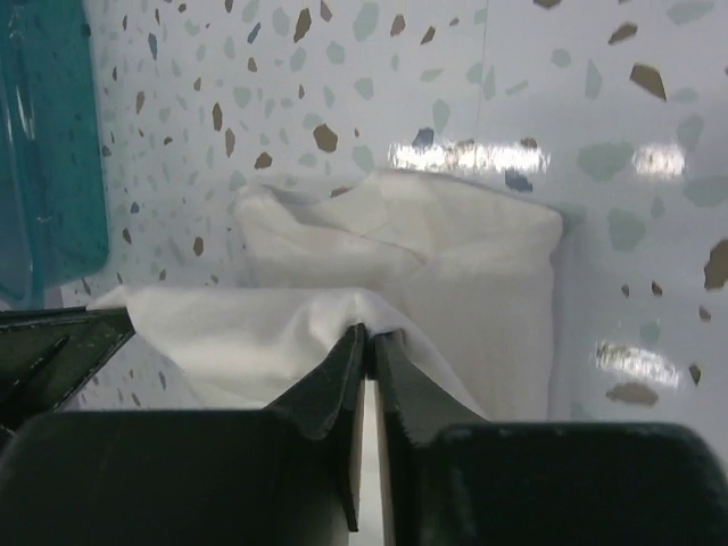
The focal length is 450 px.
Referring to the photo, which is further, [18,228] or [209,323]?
[18,228]

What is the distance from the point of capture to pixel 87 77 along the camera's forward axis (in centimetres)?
44.5

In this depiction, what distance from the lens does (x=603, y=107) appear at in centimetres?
18.9

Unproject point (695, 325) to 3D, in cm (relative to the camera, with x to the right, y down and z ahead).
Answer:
(13.5, 1.9, 18.5)

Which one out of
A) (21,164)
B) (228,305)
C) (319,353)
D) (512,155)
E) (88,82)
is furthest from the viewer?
(21,164)

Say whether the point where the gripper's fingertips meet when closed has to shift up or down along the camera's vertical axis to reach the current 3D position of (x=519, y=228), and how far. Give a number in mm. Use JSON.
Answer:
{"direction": "up", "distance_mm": 42}

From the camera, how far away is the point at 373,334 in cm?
13.3

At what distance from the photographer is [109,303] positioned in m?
0.241

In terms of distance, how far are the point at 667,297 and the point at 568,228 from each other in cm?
5.0

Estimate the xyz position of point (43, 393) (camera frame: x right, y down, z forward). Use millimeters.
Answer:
(-176, 60, 236)

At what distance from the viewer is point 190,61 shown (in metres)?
0.345

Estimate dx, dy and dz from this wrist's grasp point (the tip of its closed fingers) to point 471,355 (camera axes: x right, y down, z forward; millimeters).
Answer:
(49, 18, 66)

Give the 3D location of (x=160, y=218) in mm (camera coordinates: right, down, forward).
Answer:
(-198, -57, 416)

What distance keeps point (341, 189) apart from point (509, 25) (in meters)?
0.128

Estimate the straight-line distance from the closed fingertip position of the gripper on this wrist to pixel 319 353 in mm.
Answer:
31

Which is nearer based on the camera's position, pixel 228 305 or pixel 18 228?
pixel 228 305

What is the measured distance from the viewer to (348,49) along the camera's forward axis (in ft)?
0.846

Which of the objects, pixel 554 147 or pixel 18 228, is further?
pixel 18 228

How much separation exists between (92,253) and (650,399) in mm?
534

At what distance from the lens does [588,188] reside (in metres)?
0.199

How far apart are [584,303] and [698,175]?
69 millimetres

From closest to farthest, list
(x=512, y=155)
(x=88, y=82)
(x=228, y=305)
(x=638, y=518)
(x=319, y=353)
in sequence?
(x=638, y=518)
(x=319, y=353)
(x=228, y=305)
(x=512, y=155)
(x=88, y=82)

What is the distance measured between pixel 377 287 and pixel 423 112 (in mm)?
99

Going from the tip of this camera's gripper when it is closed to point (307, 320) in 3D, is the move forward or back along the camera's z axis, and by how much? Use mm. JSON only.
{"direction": "forward", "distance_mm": 20}

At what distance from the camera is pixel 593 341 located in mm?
211

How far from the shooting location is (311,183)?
0.971 feet

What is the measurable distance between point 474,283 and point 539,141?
0.238 ft
